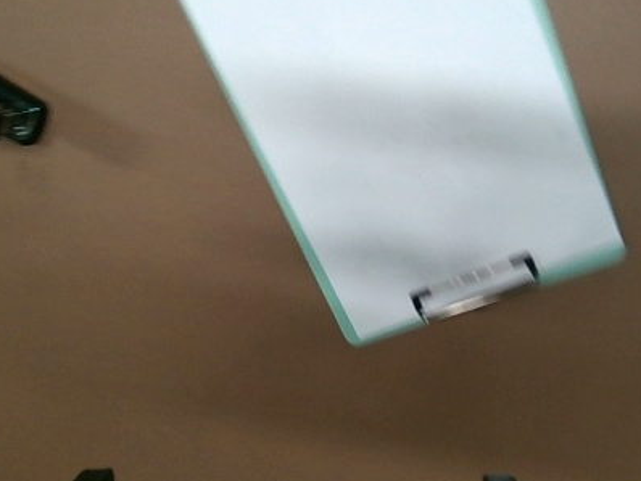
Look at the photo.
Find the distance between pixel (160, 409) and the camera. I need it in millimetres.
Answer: I'd estimate 566 mm.
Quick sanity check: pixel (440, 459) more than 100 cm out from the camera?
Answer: No
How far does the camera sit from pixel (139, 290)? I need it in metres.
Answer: It's roughly 0.529 m from the lens.
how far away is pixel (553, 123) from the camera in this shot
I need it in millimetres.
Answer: Roughly 420 mm from the viewpoint.
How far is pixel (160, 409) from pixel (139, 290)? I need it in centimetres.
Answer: 11.8 cm or so.
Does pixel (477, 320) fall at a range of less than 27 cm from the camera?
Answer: No
